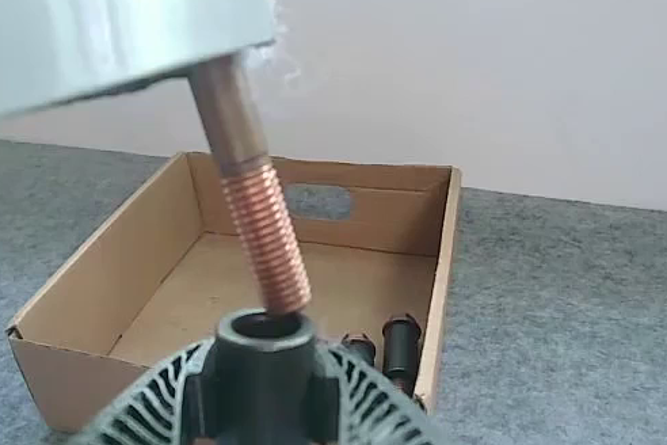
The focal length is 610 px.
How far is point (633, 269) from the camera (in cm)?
37.4
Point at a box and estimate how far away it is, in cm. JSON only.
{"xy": [148, 285], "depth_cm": 35.9}
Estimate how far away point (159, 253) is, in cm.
36.8
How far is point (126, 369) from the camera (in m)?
0.250
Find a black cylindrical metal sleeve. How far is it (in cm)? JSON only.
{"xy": [263, 350], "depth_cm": 10.7}
